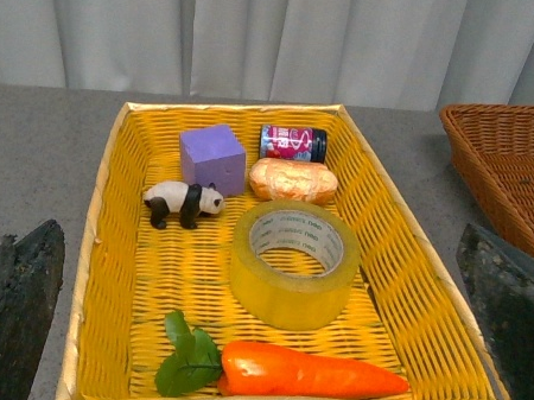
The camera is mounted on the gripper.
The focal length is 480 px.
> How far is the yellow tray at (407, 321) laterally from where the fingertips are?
0.146 m right
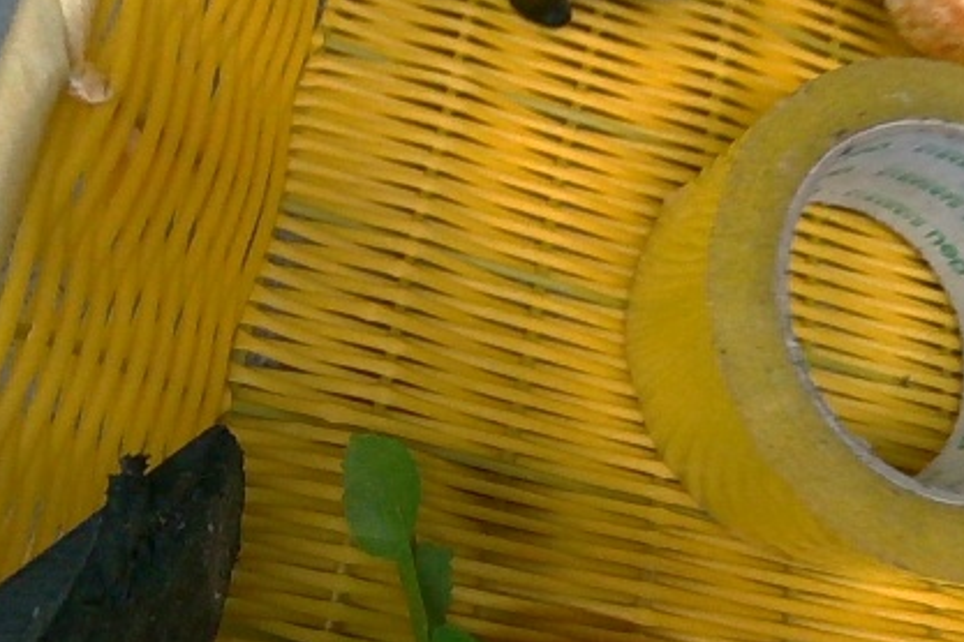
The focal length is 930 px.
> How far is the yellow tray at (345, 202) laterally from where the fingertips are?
0.053 m left
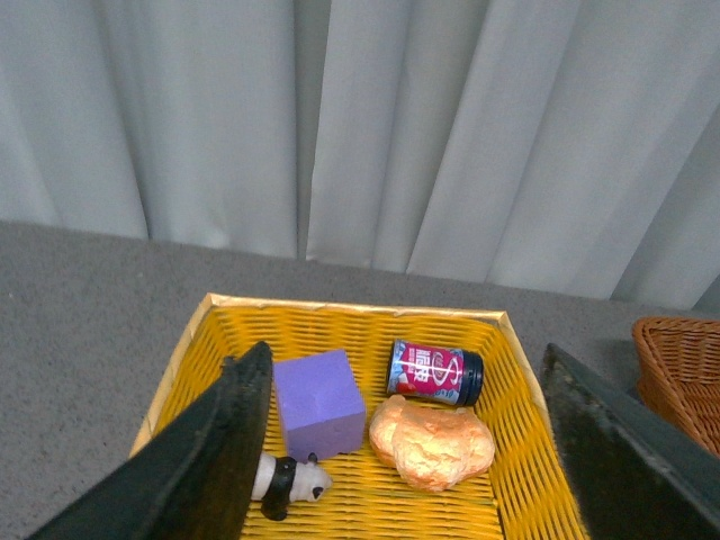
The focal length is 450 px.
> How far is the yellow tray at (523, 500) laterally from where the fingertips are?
0.107 m right
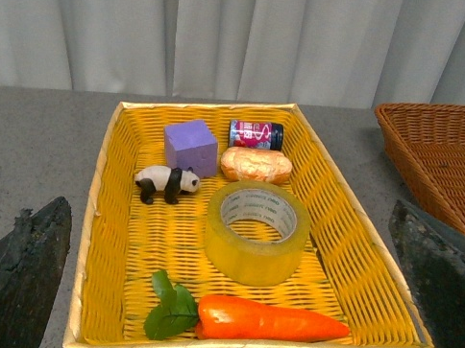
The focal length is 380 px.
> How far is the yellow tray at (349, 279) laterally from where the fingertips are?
0.145 m right
